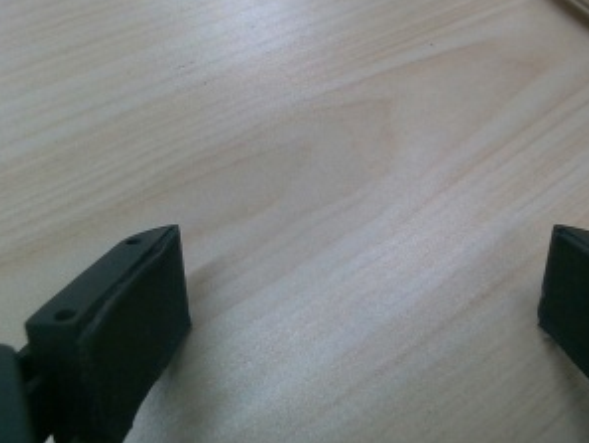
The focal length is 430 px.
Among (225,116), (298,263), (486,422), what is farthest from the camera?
(225,116)

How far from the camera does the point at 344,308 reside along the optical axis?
0.102 meters

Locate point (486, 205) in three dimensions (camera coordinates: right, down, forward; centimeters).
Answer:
(5.2, -0.4, 11.3)

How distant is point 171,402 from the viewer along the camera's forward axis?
95 millimetres

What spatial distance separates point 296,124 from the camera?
130 millimetres

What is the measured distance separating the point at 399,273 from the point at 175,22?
0.387 feet

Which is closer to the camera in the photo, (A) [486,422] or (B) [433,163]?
(A) [486,422]

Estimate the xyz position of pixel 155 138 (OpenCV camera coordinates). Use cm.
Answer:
(-4.1, -2.5, 13.0)

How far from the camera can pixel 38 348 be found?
59mm

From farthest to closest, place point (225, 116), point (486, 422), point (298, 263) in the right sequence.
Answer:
point (225, 116), point (298, 263), point (486, 422)

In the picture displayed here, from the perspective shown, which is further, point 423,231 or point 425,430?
point 423,231

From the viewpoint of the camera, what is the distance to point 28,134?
0.134 metres

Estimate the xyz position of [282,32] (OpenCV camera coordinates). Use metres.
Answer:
(-0.004, -0.065, 0.149)

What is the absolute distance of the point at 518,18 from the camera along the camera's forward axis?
14.7 cm

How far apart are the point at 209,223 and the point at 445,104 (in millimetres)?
80

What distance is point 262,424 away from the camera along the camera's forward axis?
0.092 m

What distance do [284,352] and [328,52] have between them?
0.323ft

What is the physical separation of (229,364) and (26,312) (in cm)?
5.1

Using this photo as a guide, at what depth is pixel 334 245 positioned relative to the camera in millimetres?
110

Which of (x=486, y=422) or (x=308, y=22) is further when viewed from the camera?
(x=308, y=22)

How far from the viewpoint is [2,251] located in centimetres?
11.5

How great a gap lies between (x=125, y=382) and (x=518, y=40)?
0.504 feet

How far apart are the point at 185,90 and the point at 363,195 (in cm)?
6.7
